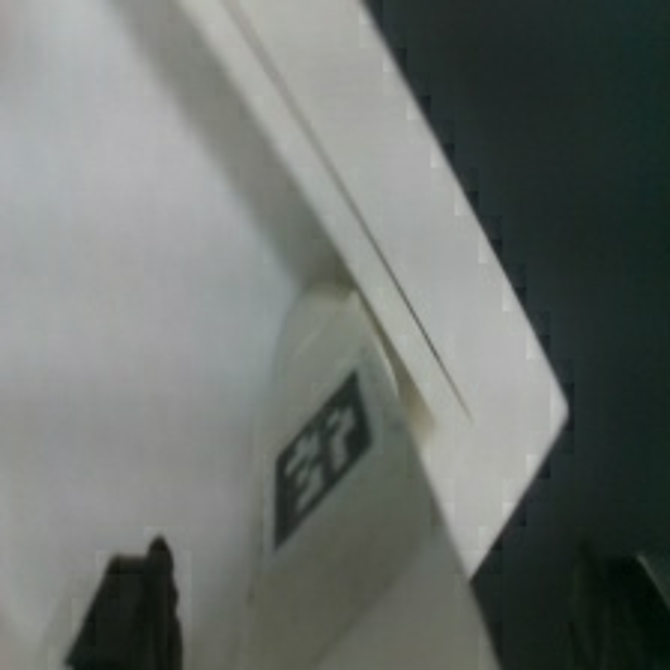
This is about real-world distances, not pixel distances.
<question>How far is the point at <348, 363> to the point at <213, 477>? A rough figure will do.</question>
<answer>The distance is about 62 mm.</answer>
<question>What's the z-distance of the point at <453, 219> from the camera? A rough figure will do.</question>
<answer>The point at <453, 219> sits about 116 mm away.</answer>
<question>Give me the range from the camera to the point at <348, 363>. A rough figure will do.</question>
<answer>I'd estimate 103 mm.</answer>
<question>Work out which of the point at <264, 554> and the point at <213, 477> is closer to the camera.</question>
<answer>Pretty sure it's the point at <264, 554>.</answer>
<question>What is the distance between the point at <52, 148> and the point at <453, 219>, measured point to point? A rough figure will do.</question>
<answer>About 106 mm, straight-line.</answer>
